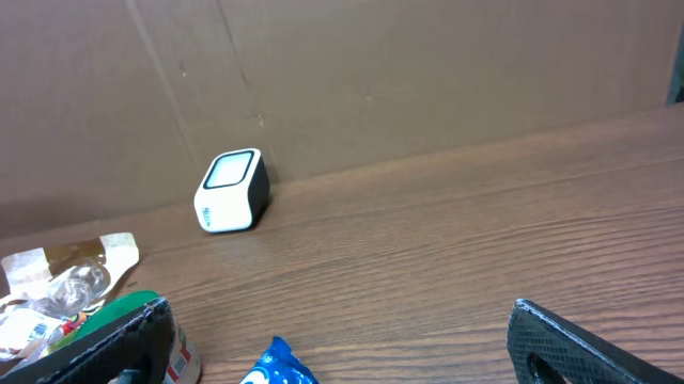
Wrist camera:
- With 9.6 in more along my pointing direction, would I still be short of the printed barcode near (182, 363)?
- No.
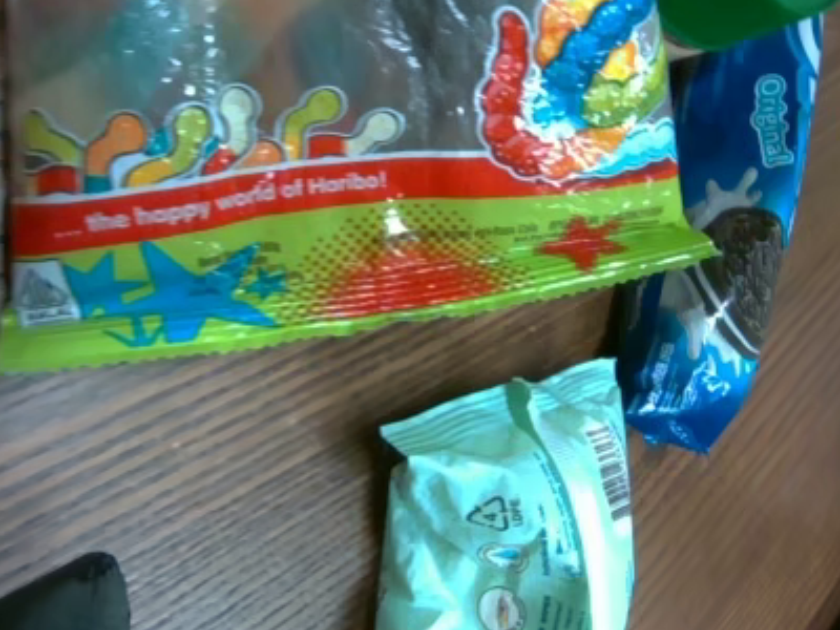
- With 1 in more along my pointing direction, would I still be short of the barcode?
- Yes.
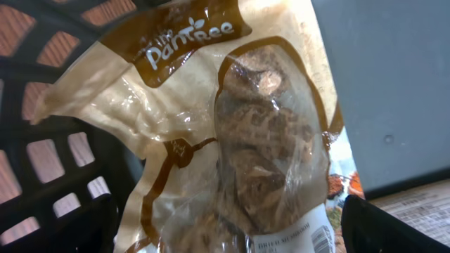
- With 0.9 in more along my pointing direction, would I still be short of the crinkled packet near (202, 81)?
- Yes.
